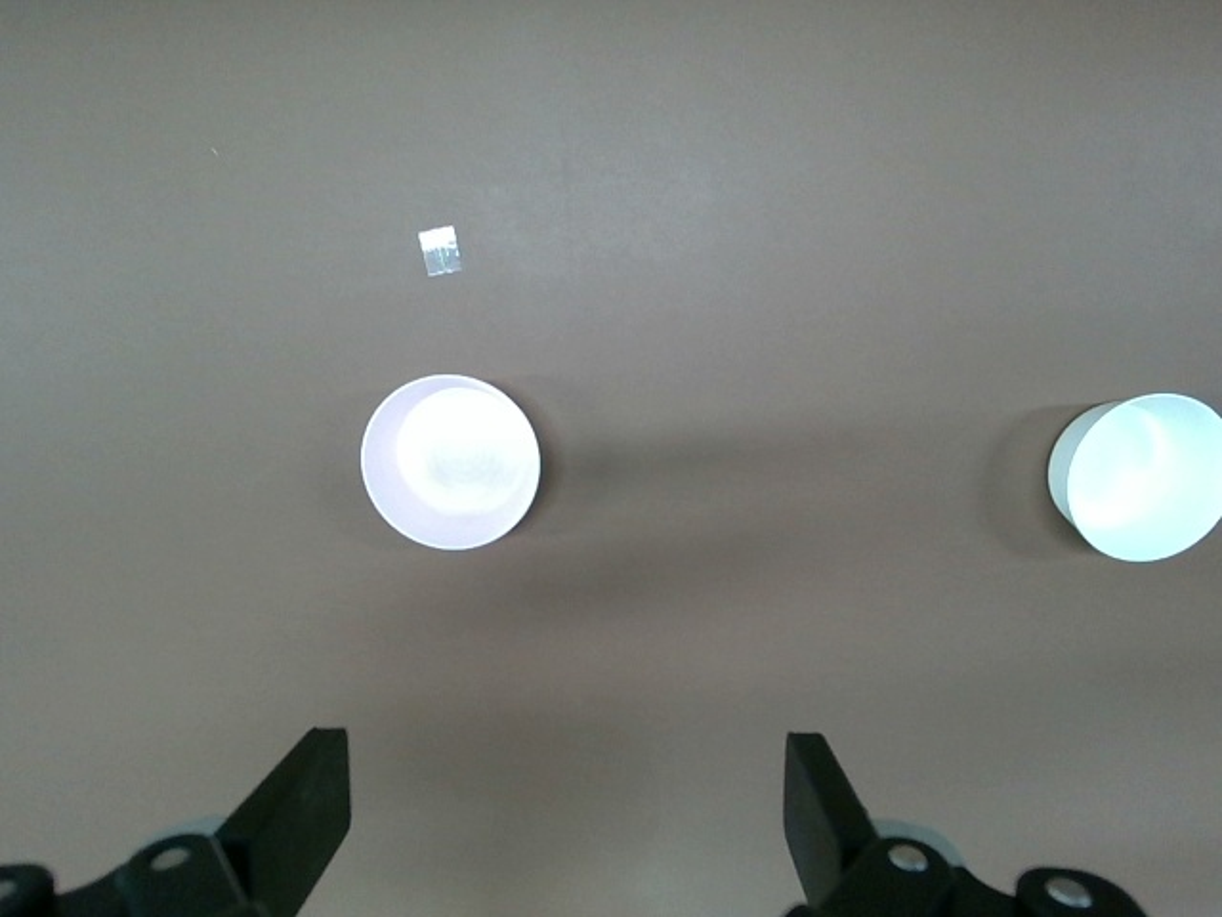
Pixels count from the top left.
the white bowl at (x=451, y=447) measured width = 4.8 inches
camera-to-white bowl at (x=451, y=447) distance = 20.8 inches
